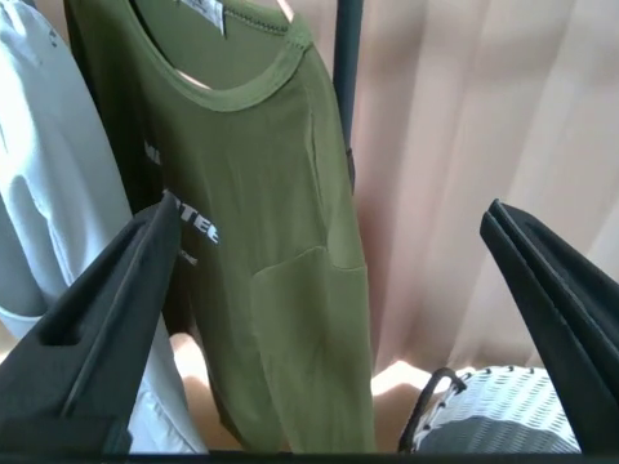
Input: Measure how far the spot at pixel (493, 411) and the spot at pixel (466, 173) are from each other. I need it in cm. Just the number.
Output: 40
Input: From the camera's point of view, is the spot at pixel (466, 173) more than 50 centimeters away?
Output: yes
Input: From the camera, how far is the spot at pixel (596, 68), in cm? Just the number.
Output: 60
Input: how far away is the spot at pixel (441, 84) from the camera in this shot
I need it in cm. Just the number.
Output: 59
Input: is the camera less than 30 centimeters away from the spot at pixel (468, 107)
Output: no
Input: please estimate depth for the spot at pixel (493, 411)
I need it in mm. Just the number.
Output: 710
